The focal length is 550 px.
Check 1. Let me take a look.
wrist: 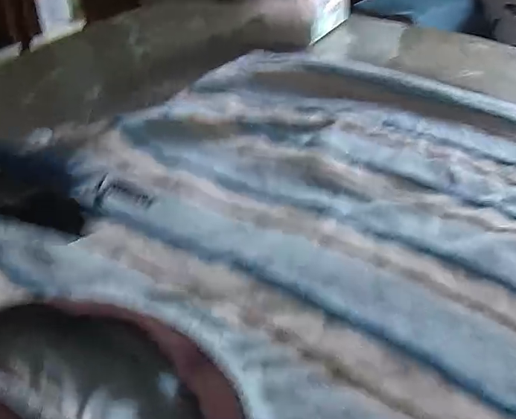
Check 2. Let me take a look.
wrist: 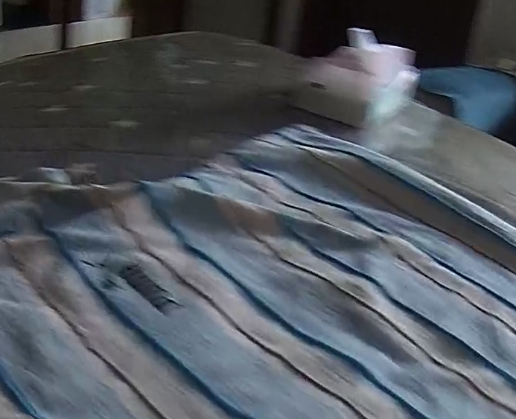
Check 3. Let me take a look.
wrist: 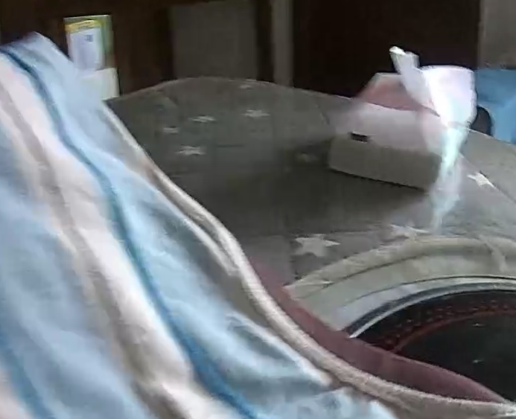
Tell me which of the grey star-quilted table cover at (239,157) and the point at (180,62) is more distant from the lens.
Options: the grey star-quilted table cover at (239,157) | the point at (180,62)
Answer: the point at (180,62)
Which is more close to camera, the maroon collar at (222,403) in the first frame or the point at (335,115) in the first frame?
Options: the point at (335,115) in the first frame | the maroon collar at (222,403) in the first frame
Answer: the maroon collar at (222,403) in the first frame
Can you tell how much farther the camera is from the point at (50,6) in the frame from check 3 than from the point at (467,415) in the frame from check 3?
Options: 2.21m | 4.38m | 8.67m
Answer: 2.21m
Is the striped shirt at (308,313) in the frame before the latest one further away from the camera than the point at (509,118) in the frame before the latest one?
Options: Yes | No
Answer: No
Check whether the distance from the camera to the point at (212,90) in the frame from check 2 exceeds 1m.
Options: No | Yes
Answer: No
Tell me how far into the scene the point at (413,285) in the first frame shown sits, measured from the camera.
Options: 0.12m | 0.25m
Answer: 0.25m
